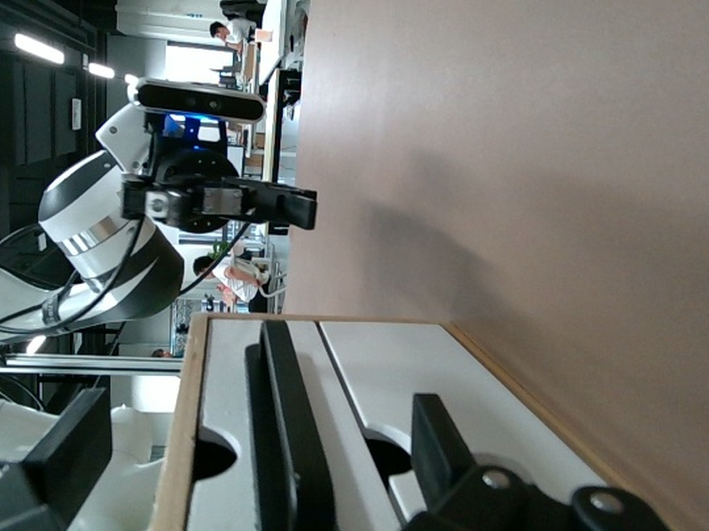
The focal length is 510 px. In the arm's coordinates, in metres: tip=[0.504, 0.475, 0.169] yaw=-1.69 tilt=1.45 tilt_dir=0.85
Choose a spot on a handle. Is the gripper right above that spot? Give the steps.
Handle: at (282, 426)
Spot straight below the gripper: right of the picture
Error right in the picture ≈ -0.029 m
Error up in the picture ≈ -0.004 m
Picture right, in the arm's axes = (cos(yaw), sin(yaw)) = (cos(-1.69), sin(-1.69)) = (-0.119, -0.993)
Picture up, in the arm's axes = (-sin(yaw), cos(yaw)) = (0.993, -0.119)
Move = error right * picture right + error up * picture up = -0.029 * (-0.119, -0.993) + (-0.004) * (0.993, -0.119) = (-0.001, 0.029) m
Goal = tip + move = (0.504, 0.475) + (-0.001, 0.029) = (0.503, 0.504) m
Length of the move = sqrt((-0.001)^2 + 0.029^2) = 0.029 m
Lined up (within 0.02 m)? 0.029 >= 0.02, so no
